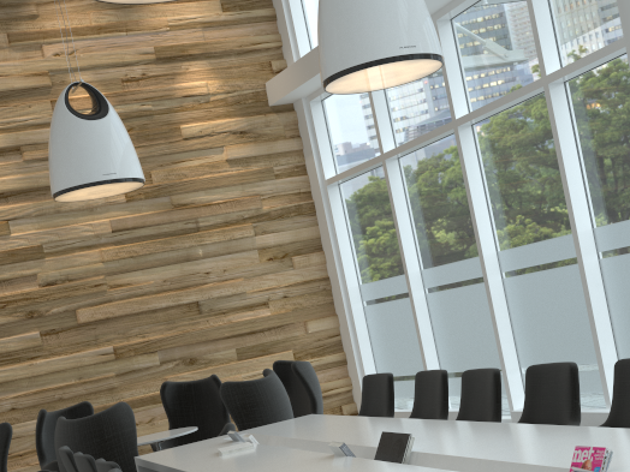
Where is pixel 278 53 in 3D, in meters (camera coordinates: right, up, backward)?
(-0.47, 2.35, -14.13)

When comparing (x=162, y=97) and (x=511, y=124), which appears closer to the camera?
(x=511, y=124)

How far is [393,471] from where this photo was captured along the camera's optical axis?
195 inches

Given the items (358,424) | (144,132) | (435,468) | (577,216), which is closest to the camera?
(435,468)

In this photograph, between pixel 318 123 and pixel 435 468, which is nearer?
pixel 435 468

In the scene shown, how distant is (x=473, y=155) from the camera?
11.0m

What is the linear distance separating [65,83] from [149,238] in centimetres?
210

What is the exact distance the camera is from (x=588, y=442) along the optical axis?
183 inches

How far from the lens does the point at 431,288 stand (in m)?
12.2

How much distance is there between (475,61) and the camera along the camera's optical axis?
35.4ft

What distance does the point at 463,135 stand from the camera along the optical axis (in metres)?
11.0

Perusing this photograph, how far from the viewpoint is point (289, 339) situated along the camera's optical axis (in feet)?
44.8

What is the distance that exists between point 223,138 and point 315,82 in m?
1.45

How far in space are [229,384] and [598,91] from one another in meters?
4.01

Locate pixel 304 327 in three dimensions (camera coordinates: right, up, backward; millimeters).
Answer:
(-131, -1181, -13746)

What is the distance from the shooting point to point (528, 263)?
10.4 metres

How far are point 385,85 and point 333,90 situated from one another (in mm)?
437

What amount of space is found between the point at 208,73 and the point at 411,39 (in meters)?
6.83

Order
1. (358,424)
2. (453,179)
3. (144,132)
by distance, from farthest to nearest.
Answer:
1. (144,132)
2. (453,179)
3. (358,424)

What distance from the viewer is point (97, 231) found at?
13.1 meters

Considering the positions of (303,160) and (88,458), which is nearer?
(88,458)

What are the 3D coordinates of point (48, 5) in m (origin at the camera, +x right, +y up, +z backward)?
(-3.19, 2.75, -13.29)

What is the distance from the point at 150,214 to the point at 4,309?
2.09 meters
